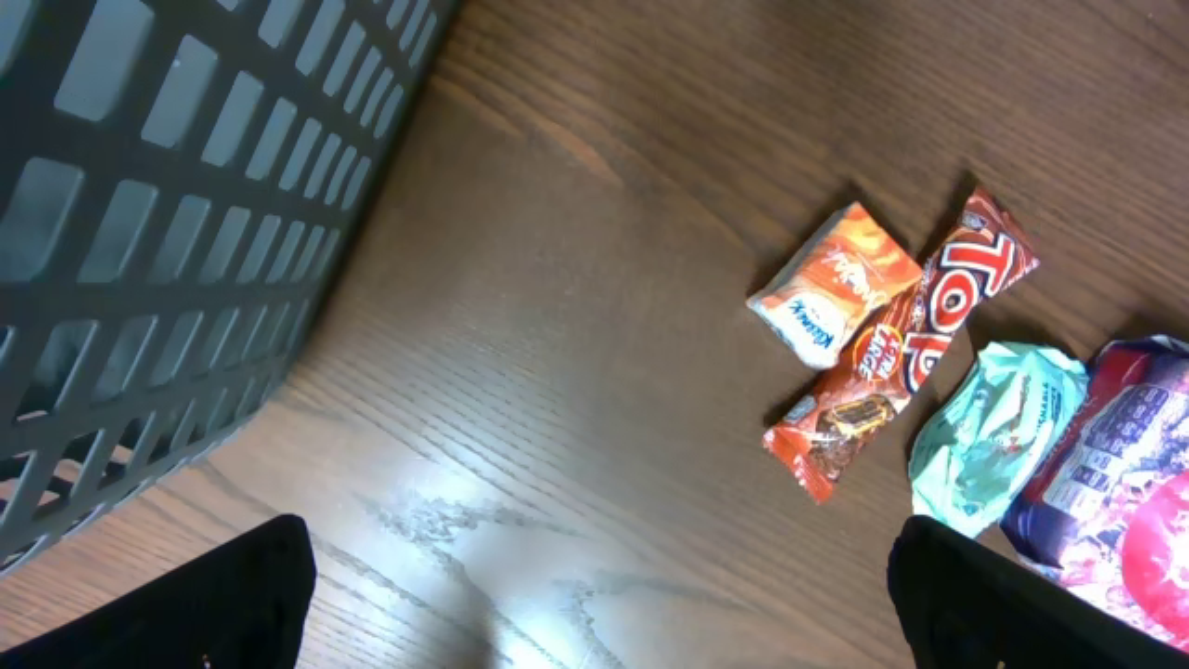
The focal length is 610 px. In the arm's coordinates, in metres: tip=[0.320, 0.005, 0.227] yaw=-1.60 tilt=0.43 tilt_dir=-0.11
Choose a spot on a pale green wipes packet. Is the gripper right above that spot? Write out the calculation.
Pale green wipes packet: at (989, 437)
Going straight down, the gripper lands at: (580, 386)
Offset right in the picture ≈ 0.209 m
Offset up in the picture ≈ -0.022 m
Picture right, in the arm's axes = (cos(yaw), sin(yaw)) = (cos(-1.60), sin(-1.60)) = (-0.029, -1.000)
Picture up, in the arm's axes = (-sin(yaw), cos(yaw)) = (1.000, -0.029)
Move = offset right × picture right + offset up × picture up = 0.209 × (-0.029, -1.000) + (-0.022) × (1.000, -0.029) = (-0.028, -0.208) m
Target = tip + move = (0.320, 0.005) + (-0.028, -0.208) = (0.292, -0.203) m
Length of the move = √((-0.028)² + (-0.208)²) = 0.210 m
Lined up (within 0.02 m)? 0.210 ≥ 0.02, so no
